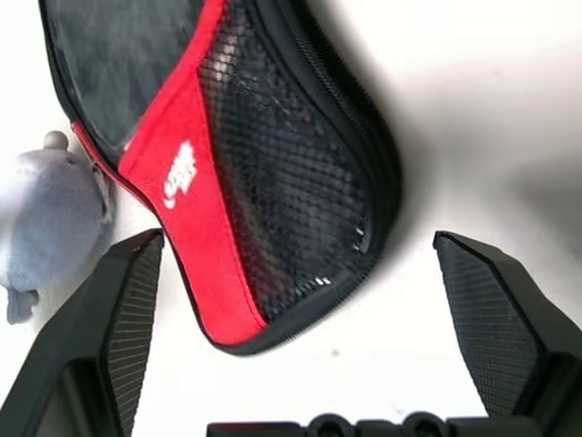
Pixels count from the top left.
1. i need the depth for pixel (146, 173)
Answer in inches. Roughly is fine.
10
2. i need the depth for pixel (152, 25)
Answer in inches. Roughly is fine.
9
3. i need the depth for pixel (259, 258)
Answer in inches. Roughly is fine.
8
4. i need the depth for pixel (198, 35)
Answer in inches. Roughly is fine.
8
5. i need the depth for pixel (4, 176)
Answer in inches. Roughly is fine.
11
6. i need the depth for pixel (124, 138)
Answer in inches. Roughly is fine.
10
